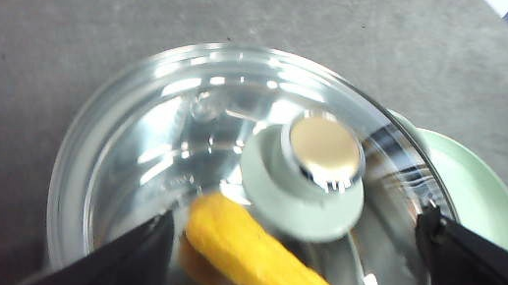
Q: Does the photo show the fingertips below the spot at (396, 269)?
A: No.
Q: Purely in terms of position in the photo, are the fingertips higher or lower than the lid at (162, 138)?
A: In the photo, the fingertips appear lower than the lid at (162, 138).
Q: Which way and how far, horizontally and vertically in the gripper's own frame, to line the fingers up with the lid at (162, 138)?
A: Shift 9.2 cm to the left and 3.8 cm down.
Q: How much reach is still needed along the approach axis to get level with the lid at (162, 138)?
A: 16.8 cm.
